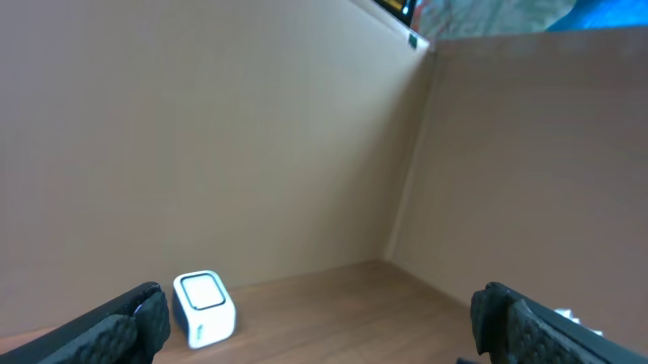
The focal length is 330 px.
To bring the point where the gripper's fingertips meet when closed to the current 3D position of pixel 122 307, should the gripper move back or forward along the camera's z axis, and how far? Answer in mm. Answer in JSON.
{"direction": "back", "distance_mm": 20}

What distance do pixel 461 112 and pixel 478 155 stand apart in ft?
0.463

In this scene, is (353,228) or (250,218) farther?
(353,228)

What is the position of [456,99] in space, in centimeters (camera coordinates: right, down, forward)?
(39.8, -25.3, 99.3)

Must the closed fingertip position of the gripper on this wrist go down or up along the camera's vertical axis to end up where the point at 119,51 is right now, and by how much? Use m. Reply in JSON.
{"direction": "up", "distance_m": 0.238}

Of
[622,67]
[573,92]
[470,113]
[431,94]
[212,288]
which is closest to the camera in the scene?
[212,288]

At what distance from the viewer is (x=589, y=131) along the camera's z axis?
742 millimetres

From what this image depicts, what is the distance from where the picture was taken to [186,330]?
58.4cm

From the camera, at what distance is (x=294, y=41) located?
2.287 feet

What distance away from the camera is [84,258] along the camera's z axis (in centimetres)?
56.3

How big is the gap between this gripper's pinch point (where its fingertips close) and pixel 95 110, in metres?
0.564

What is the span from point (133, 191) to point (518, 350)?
2.088 ft

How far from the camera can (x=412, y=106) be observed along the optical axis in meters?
1.038

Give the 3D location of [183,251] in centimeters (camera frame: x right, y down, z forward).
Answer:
(-29.3, 14.2, 68.1)

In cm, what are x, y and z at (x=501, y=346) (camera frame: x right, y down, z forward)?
(4.6, 4.3, 8.5)

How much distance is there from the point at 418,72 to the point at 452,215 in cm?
45.3

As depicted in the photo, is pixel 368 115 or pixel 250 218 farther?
pixel 368 115

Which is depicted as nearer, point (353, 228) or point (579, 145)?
point (579, 145)

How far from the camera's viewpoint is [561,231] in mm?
783

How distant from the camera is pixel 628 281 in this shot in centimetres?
69.1

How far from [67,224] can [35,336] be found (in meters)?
0.188

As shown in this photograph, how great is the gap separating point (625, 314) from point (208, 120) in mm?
955

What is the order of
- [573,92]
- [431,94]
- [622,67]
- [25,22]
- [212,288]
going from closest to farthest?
1. [25,22]
2. [212,288]
3. [622,67]
4. [573,92]
5. [431,94]

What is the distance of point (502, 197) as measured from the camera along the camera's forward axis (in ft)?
2.913

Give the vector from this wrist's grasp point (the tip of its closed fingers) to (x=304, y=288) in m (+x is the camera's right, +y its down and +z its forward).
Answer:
(-0.053, 0.244, 0.768)

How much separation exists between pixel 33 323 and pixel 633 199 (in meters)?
1.163

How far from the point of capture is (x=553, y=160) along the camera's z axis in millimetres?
797
